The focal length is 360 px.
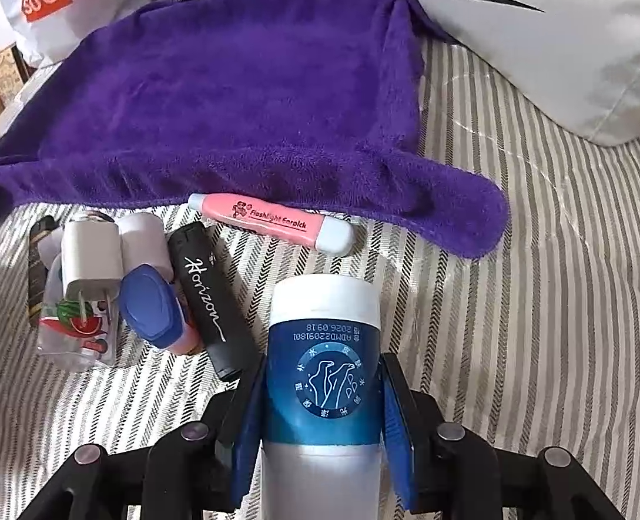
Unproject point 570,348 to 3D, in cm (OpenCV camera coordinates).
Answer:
(11.4, 4.0, 13.2)

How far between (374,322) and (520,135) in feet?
0.562

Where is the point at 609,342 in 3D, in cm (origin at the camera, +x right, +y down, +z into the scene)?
(13.9, 3.9, 12.9)

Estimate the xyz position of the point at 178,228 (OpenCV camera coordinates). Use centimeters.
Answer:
(-7.1, -1.6, 17.2)

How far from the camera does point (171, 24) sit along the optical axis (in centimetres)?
27.3

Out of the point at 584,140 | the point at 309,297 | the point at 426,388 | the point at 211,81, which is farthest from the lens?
the point at 211,81

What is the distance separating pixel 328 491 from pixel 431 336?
3.29 inches

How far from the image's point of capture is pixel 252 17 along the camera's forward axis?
261mm

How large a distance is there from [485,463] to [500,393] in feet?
0.269

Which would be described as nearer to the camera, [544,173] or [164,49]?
[544,173]

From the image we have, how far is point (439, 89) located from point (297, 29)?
0.129 meters

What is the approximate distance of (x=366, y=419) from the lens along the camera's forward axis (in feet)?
0.284

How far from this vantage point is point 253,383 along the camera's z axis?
9.1cm

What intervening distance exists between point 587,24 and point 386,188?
0.509 ft

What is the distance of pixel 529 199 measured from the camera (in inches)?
6.64

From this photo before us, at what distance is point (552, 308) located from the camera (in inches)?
5.57

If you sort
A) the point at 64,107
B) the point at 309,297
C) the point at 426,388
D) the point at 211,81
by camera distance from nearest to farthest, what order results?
the point at 309,297
the point at 426,388
the point at 211,81
the point at 64,107

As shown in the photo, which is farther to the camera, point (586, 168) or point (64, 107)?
point (64, 107)

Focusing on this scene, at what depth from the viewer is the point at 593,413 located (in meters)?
0.116

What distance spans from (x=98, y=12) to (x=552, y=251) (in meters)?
0.502

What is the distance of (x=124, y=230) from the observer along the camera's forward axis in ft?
0.492

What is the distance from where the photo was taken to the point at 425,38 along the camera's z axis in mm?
246

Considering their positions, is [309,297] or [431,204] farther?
[431,204]
